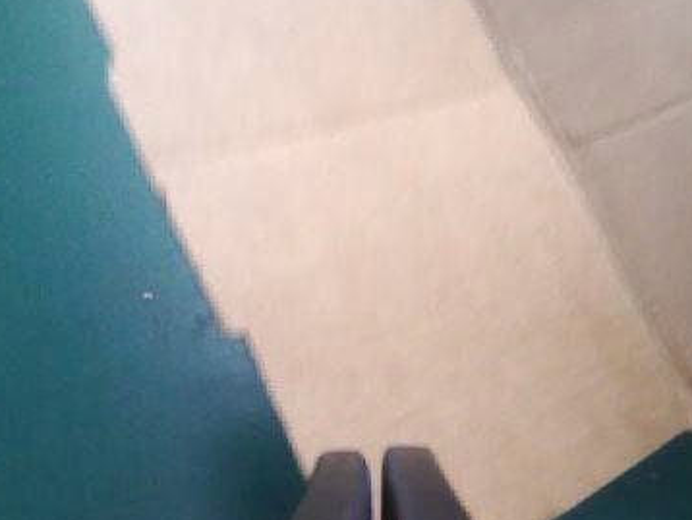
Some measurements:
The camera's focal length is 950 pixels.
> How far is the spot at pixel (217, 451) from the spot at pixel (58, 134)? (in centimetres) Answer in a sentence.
The distance of the spot at pixel (217, 451) from the spot at pixel (58, 134) is about 15.2 centimetres.
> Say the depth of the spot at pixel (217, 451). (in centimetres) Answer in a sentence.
The spot at pixel (217, 451) lies at roughly 32.2 centimetres from the camera.
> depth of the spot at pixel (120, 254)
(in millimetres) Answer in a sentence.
From where the picture was taken, the spot at pixel (120, 254) is about 361 millimetres away.
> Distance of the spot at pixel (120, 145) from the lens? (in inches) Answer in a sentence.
Measured from the camera, the spot at pixel (120, 145) is 15.2 inches away.
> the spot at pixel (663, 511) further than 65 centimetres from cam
no
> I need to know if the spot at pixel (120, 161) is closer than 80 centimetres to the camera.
yes
